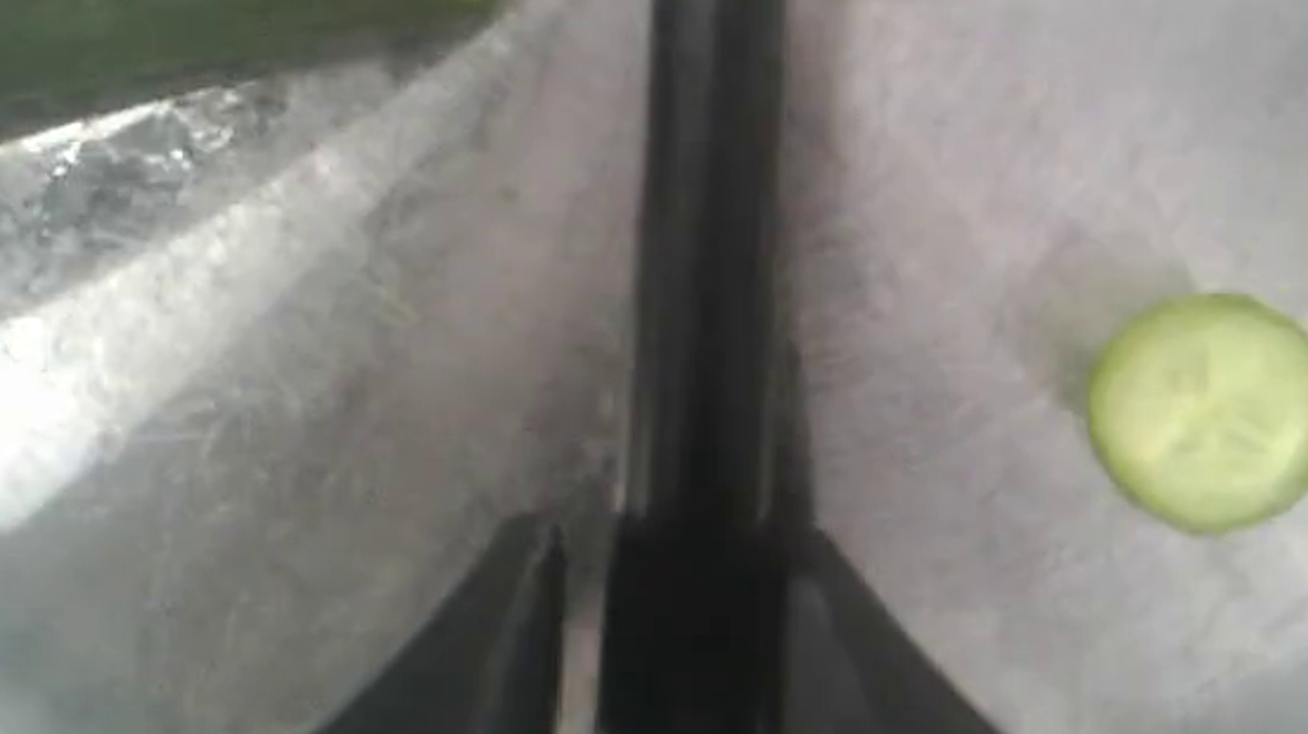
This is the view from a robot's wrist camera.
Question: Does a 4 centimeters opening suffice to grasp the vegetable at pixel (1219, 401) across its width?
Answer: yes

